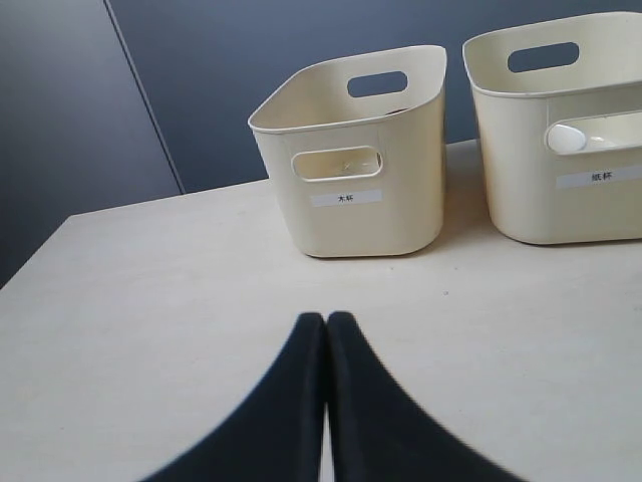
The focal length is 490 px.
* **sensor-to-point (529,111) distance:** 16 inches
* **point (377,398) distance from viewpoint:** 3 inches
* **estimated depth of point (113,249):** 25 inches
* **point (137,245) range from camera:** 25 inches
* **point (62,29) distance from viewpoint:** 37 inches
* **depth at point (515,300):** 16 inches
